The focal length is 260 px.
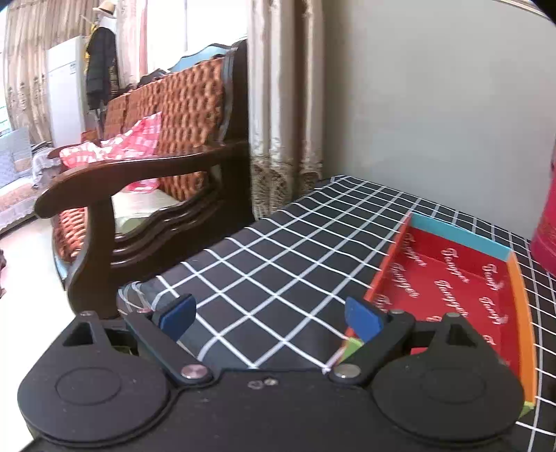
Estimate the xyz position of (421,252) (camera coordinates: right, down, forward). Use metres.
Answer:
(0.204, 0.022, 0.318)

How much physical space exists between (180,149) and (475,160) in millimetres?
830

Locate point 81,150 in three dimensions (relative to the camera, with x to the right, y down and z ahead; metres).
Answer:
(-0.882, -0.396, 0.902)

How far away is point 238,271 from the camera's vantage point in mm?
305

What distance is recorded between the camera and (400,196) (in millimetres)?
510

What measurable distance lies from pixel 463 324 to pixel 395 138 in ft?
1.834

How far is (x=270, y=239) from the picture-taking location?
1.200ft

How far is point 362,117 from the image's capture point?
0.558m

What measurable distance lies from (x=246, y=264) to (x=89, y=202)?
1.224ft

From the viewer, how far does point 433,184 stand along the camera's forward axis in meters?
0.500

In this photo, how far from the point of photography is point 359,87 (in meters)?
0.530

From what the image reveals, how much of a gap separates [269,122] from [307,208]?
0.259 m

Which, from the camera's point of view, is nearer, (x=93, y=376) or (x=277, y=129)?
(x=93, y=376)

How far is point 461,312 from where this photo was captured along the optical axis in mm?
224

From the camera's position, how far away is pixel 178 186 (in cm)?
81.1

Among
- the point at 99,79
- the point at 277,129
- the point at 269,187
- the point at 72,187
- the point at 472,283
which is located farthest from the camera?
the point at 99,79

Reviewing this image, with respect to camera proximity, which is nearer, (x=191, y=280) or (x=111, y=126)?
(x=191, y=280)

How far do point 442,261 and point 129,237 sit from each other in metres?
0.652

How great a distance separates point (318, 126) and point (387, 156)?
0.180 metres

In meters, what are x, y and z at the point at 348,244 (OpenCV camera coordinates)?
(0.103, 0.011, 0.351)

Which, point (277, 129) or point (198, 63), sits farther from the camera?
point (198, 63)

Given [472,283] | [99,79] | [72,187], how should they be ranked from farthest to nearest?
[99,79] > [72,187] > [472,283]

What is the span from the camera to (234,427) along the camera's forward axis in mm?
42
